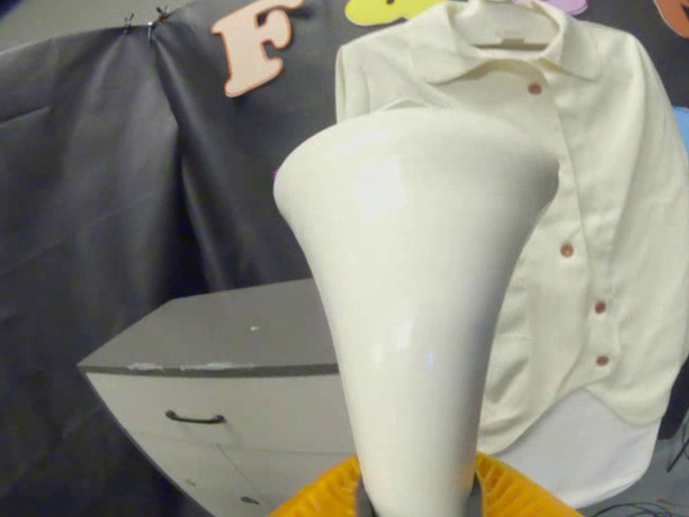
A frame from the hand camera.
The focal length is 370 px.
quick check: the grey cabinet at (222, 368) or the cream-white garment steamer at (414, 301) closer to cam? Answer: The cream-white garment steamer, it seems.
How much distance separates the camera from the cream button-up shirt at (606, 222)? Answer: Somewhere near 12.3 inches.
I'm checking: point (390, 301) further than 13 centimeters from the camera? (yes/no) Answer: No
